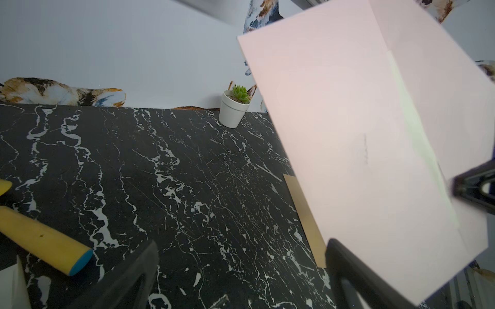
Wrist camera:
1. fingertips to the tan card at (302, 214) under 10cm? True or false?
false
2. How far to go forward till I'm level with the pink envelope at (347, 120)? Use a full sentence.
The pink envelope at (347, 120) lies ahead of the gripper tips, along the gripper axis, by 0.054m.
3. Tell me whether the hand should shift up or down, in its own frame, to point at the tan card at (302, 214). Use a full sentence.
To aim directly at the tan card at (302, 214), the end effector must shift, in its own frame, down.
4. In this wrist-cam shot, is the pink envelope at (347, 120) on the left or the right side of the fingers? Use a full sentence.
To bring the tool in line with the pink envelope at (347, 120), nudge it right.
